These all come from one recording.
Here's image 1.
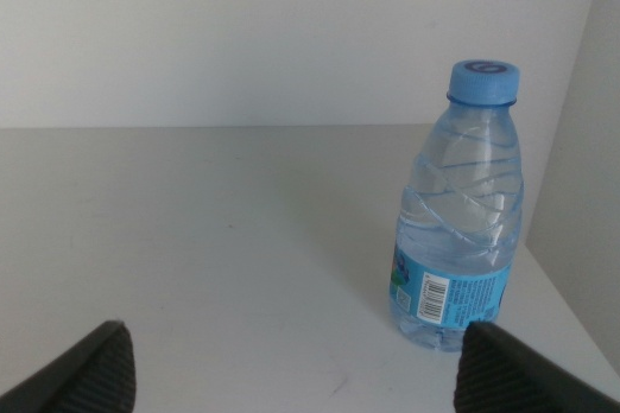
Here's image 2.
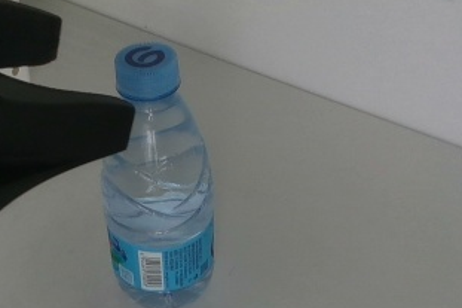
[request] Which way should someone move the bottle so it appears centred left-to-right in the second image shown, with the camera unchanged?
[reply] right
